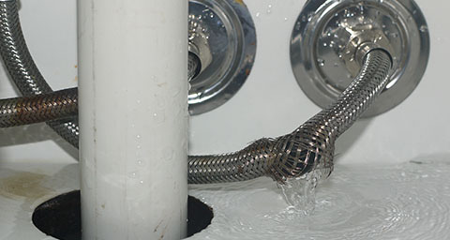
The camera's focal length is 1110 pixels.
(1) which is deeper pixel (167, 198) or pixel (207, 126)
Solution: pixel (207, 126)
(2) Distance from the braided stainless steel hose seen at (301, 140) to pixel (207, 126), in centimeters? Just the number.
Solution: 9.8
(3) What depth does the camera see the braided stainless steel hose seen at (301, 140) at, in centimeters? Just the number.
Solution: 51.4
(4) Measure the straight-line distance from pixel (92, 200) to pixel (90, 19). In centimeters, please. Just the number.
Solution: 8.2
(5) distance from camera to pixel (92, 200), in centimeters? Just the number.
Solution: 49.0
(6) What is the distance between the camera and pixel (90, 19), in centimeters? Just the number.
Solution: 46.5
